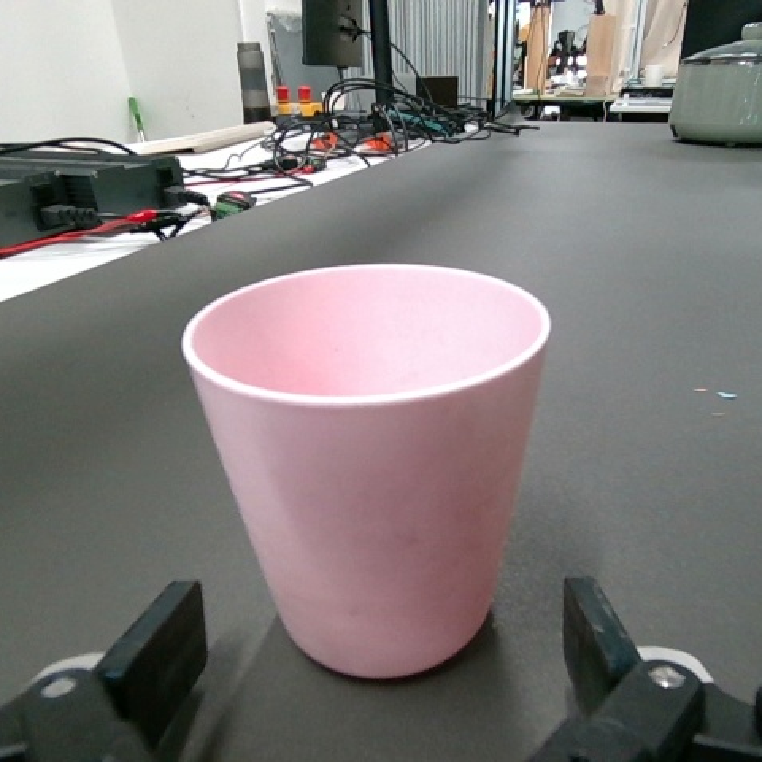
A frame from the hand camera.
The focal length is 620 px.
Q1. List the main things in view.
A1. Cup, gripper fingers, cables, electronics, lidded pot

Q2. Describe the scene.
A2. A pink cup stands upright on a dark grey surface, between two black gripper fingers. Behind it on the left are tangled cables and electronic equipment, and a pot with a lid sits at the far right. More cluttered workspace is visible in the background.

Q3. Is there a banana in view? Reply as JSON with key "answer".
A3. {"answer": "no"}

